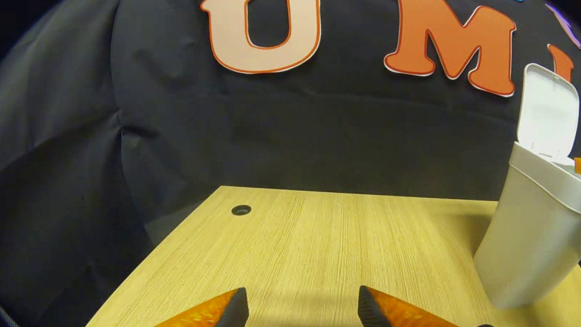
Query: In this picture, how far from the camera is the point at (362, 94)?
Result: approximately 17.6 in
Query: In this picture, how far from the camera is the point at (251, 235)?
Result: approximately 16.9 in
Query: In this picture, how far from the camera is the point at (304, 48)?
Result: approximately 16.6 in
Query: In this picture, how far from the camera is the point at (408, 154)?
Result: approximately 19.1 in
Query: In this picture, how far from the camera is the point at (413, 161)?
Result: approximately 19.3 in
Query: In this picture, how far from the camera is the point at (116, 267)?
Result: approximately 18.0 in
